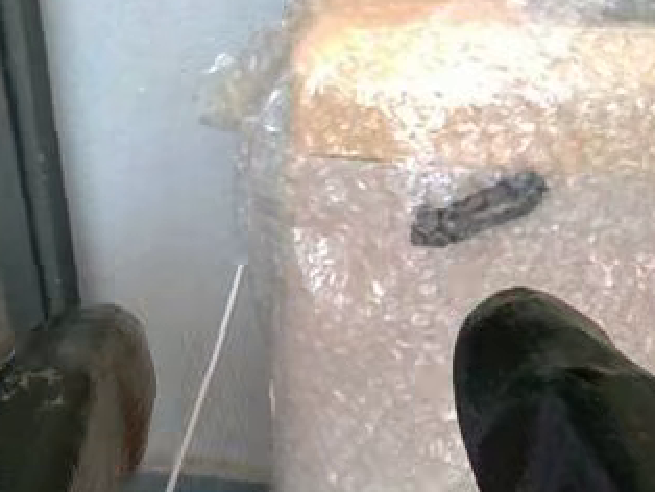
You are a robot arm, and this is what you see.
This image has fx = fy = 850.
[request] For this image, determine the depth of the surface at (261,36).
[A] 0.188 m [B] 0.999 m [C] 0.328 m [D] 0.573 m
[reply] [C]
[request] How far does the surface at (597,357) lie from the point of view of this shot?
[A] 0.058 m [B] 0.083 m
[reply] [B]
[request] Checking: how far is the surface at (639,182) from my camera right now?
[A] 0.170 m [B] 0.299 m
[reply] [B]
[request] If you measured straight from the surface at (132,178) to the surface at (597,357) with a ruler, what would you get?
[A] 0.852 m [B] 3.239 m [C] 1.662 m
[reply] [A]
